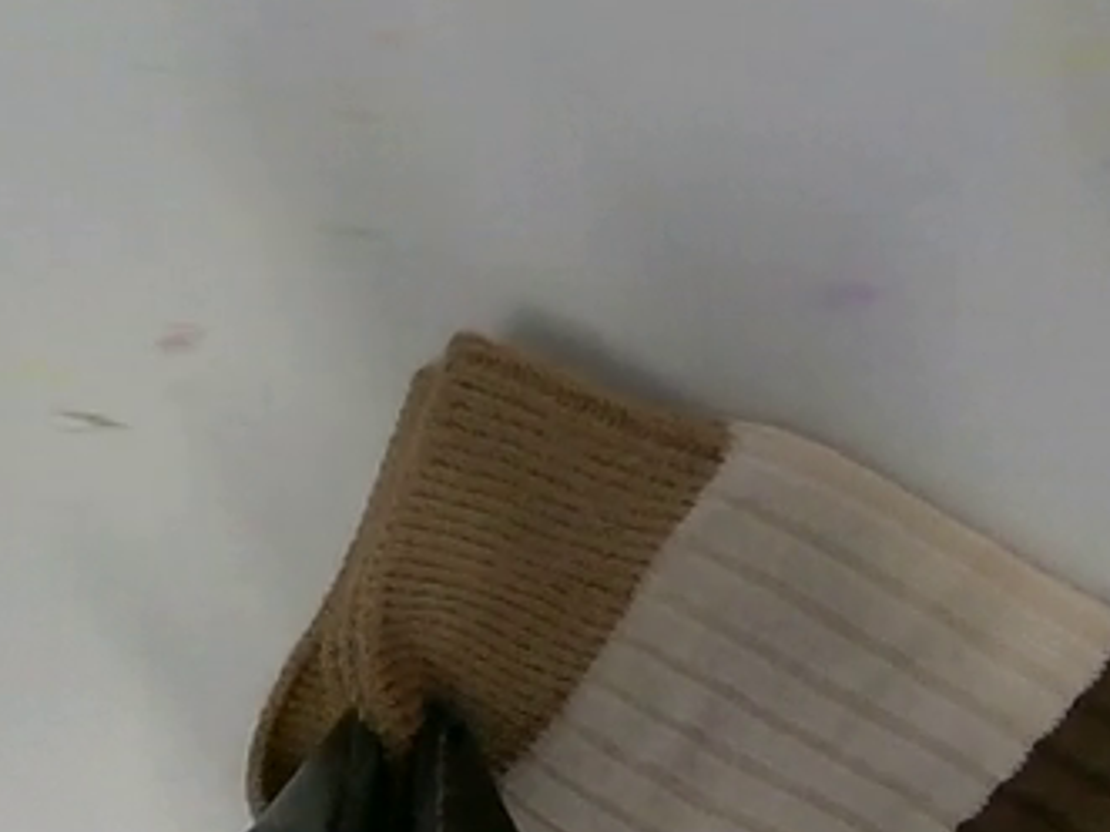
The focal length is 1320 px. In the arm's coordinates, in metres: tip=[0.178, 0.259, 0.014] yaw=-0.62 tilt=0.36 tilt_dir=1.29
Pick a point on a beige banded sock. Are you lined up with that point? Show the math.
Beige banded sock: pixel (876, 756)
Going straight down, the gripper lands at: (410, 718)
Offset right in the image: about 0.053 m
Offset up in the image: about 0.001 m
Image right, in the arm's axes = (cos(yaw), sin(yaw)) = (cos(-0.62), sin(-0.62)) = (0.814, -0.581)
Image up, in the arm's axes = (-sin(yaw), cos(yaw)) = (0.581, 0.814)
Move = offset right * image right + offset up * image up = 0.053 * (0.814, -0.581) + 0.001 * (0.581, 0.814) = (0.044, -0.030) m
Target = tip + move = (0.178, 0.259) + (0.044, -0.030) = (0.222, 0.229) m
Distance to move = sqrt(0.044^2 + (-0.030)^2) = 0.053 m
Lined up (within 0.02 m)? 0.053 >= 0.02, so no
